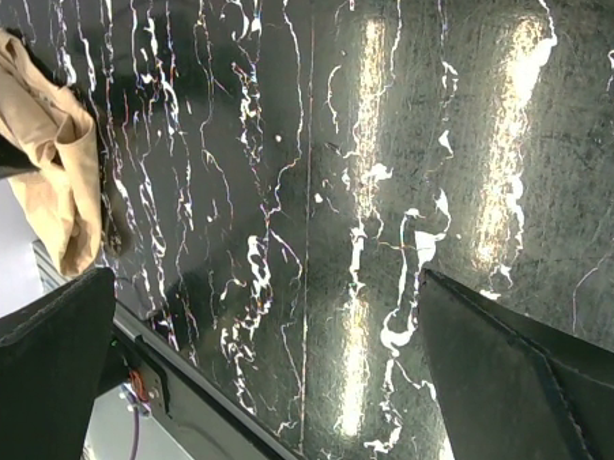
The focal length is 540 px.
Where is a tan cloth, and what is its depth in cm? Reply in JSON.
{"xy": [40, 116], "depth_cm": 60.6}
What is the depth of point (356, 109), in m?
0.302
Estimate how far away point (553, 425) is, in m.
0.077
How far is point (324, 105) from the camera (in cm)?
31.9
